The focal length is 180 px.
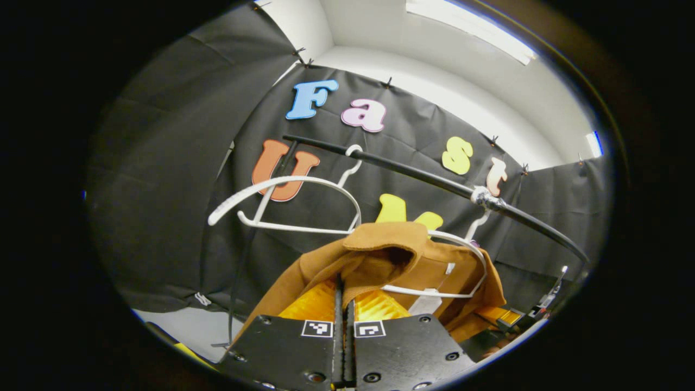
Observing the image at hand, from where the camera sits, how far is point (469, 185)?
0.72 m

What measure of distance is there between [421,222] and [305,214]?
0.50 m

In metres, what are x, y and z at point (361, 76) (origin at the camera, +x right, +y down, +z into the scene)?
(0.086, -0.824, 0.785)

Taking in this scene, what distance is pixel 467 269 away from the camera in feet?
0.60

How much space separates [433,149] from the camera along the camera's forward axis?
0.74m

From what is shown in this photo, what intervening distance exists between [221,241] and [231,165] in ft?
1.54

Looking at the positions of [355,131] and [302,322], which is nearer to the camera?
[302,322]

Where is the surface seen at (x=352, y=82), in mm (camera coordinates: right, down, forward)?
(28, -762, 784)

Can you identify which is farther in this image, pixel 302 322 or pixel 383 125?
pixel 383 125

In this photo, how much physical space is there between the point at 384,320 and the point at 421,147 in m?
0.84

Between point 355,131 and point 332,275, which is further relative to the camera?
point 355,131

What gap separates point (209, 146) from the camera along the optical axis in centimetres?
58.1

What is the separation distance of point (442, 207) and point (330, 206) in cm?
50.9

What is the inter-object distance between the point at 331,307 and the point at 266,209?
29.21 inches

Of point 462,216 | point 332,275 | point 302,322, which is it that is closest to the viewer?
point 302,322

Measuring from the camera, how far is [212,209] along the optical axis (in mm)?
740

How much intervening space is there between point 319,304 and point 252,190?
13.1cm

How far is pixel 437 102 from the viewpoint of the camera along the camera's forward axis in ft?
2.54

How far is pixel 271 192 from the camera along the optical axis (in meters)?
0.18

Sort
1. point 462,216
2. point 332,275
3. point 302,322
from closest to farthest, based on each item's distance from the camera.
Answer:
point 302,322 < point 332,275 < point 462,216

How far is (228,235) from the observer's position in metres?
0.74

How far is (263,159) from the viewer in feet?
2.46

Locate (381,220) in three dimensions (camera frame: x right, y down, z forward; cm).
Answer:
(14.3, 9.9, 70.1)
